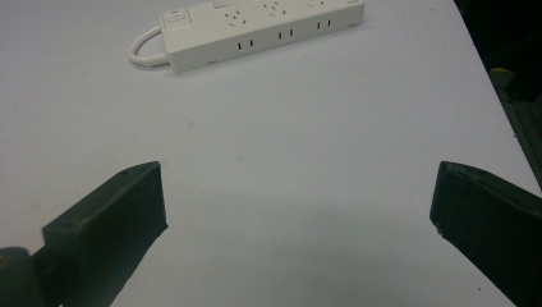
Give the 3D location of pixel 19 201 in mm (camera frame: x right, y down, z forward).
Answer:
(-177, 34, 195)

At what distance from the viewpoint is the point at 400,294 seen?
5.61 inches

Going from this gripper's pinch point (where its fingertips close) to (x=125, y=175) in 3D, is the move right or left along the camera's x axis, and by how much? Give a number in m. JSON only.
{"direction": "left", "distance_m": 0.050}

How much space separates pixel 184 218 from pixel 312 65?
18.4 cm

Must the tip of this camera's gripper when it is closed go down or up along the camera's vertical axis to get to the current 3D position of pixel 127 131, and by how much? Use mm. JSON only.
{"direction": "up", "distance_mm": 25}

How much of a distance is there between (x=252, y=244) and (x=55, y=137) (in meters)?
0.20

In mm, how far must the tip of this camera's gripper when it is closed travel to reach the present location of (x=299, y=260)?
71

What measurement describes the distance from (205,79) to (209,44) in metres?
0.04

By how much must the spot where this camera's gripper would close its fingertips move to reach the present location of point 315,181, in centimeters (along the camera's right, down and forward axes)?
(2.1, 1.2, 7.7)

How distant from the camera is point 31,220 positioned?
0.18 metres

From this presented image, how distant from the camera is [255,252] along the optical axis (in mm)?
161

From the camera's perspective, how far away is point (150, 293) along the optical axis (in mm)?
151

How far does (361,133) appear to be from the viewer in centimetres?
21.2

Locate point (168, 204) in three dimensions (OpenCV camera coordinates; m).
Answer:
(-0.069, 0.034, 0.186)

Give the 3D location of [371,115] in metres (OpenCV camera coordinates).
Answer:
(0.081, -0.030, 0.223)

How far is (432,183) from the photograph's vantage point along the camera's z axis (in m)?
0.18

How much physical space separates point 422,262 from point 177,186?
15.9cm

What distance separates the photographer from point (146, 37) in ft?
1.06

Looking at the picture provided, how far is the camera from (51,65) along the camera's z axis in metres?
0.31

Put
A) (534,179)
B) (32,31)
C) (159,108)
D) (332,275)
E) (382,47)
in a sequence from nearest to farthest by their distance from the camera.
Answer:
(332,275), (534,179), (159,108), (382,47), (32,31)

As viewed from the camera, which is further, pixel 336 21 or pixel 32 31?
pixel 32 31

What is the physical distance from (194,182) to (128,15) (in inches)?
11.94

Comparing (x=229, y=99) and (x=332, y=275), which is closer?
(x=332, y=275)

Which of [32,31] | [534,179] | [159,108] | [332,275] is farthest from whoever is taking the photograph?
[32,31]

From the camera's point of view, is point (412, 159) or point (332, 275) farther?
point (412, 159)

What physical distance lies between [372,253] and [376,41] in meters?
0.23

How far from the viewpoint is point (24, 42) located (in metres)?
0.34
